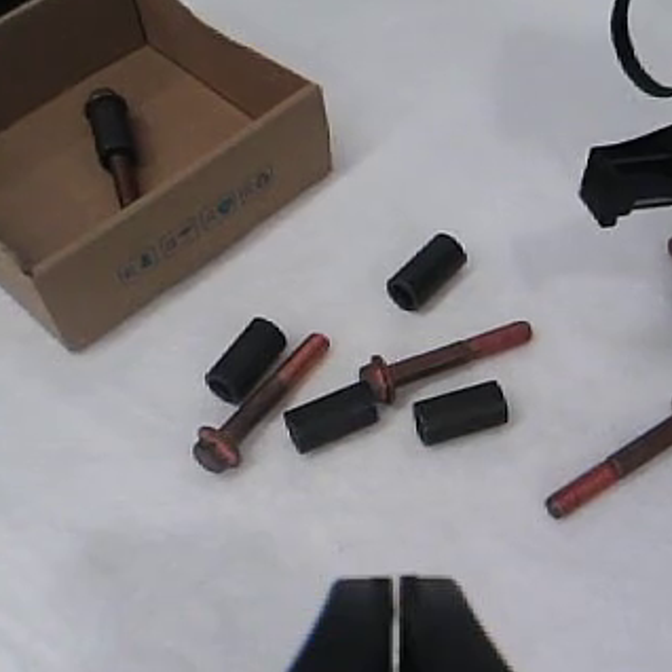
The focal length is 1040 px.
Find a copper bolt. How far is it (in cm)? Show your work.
Position in the image: (385, 379)
Edge pixels: (368, 385), (515, 321)
Apparent span = sqrt((515 - 368)^2 + (385 - 321)^2) = 160 px
Physical span: about 6.7 cm
Distance from the camera = focal length * physical span / apparent span = 1040 * 6.7 / 160 = 43.5 cm
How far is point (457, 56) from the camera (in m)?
0.532
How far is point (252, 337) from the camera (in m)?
0.418
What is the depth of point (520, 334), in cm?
42.0
